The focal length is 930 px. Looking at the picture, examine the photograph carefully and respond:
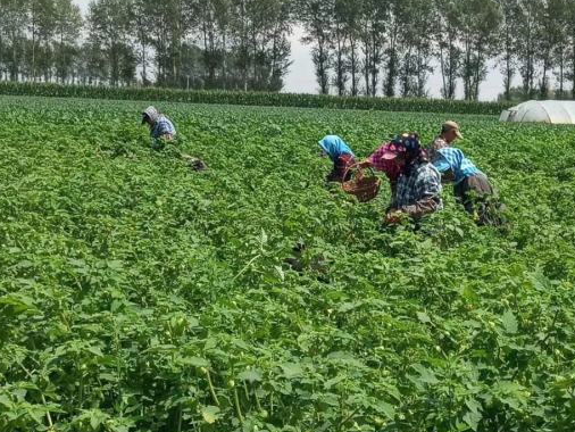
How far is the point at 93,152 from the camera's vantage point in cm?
1519

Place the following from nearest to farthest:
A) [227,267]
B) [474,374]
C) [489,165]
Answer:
[474,374]
[227,267]
[489,165]

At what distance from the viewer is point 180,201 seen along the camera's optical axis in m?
9.77

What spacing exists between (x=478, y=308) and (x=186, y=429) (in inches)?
68.7

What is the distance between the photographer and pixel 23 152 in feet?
49.0

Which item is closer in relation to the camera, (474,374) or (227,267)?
(474,374)

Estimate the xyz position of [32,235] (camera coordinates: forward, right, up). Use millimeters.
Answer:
(7063, -1916, -151)

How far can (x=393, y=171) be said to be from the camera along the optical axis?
9.25 m

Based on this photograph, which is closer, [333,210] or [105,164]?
[333,210]

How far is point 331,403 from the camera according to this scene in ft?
12.0

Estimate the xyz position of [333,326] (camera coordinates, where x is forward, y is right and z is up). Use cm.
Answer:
(467, 23, -56)

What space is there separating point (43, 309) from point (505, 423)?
95.2 inches

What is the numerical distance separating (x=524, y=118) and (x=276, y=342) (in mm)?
39393

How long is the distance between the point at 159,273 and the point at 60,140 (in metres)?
11.7

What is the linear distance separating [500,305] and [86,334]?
224cm

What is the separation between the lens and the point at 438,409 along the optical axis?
144 inches

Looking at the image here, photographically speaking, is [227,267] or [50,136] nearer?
[227,267]

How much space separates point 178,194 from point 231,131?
1108cm

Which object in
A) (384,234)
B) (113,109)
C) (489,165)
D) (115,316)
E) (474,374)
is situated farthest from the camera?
(113,109)

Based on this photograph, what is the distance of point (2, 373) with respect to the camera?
435cm

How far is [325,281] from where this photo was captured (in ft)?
24.5

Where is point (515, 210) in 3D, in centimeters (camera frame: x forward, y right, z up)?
(1096, 270, 6)

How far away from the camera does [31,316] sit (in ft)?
15.3
